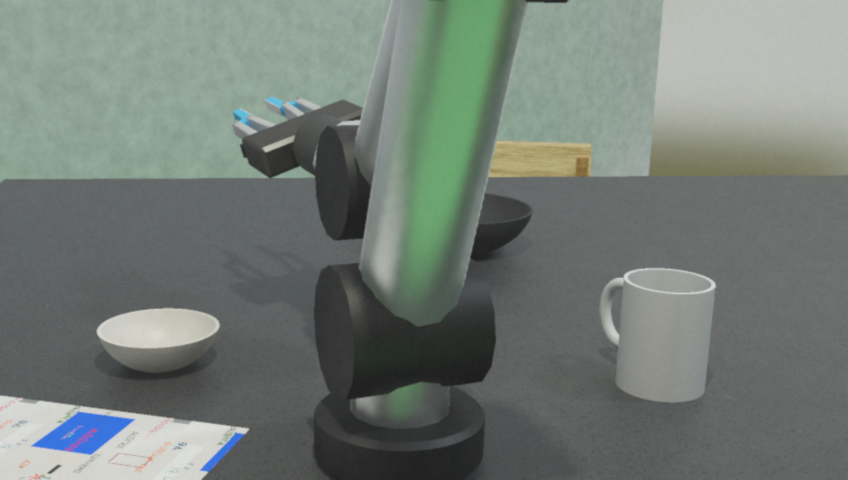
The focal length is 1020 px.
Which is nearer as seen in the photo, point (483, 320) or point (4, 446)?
point (483, 320)

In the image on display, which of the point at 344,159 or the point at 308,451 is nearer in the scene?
the point at 308,451

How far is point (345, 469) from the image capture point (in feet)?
2.166

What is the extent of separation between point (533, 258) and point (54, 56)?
271.9 centimetres

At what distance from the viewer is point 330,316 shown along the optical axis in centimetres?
67.1

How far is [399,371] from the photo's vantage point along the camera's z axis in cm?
64.7

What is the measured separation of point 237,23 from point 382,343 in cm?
348.8

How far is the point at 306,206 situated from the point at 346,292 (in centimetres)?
84.3

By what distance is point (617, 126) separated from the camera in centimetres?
575.0

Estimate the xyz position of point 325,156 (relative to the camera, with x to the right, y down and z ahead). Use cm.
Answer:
(-7.8, -6.6, 80.5)

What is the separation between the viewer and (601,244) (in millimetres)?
1301

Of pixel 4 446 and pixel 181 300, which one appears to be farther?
pixel 181 300

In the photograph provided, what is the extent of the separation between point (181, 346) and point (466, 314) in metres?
0.276

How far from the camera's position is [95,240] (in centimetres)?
124.8

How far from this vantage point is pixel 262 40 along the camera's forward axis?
4025 millimetres

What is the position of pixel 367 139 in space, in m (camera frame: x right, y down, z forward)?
(-0.040, -0.071, 0.719)

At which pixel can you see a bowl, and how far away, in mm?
(158, 334), 893 mm

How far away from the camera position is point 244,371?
0.850 m
